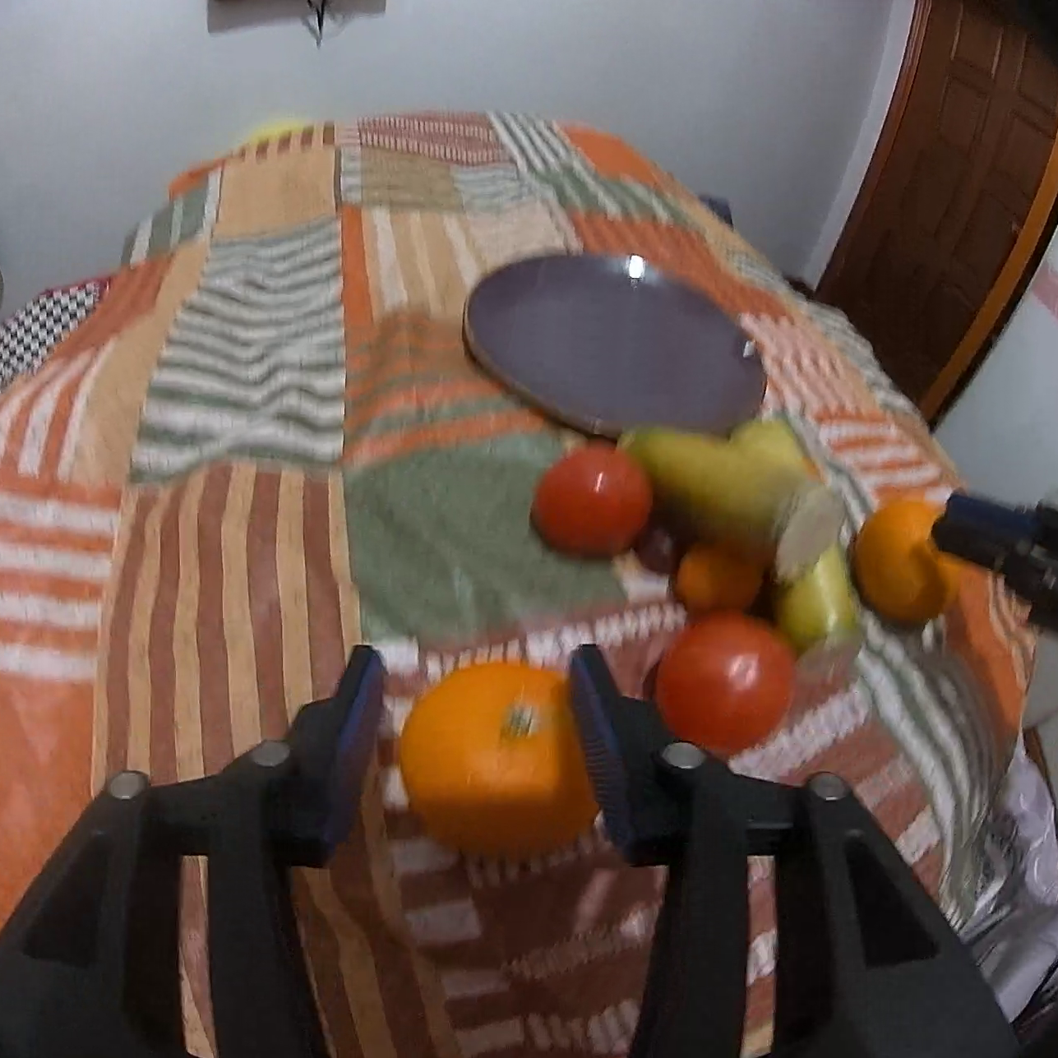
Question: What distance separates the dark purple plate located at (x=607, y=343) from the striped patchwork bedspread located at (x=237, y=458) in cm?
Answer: 22.9 centimetres.

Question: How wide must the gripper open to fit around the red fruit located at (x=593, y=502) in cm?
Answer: 4.5 centimetres.

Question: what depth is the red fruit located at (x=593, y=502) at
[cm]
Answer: 19.1 centimetres.

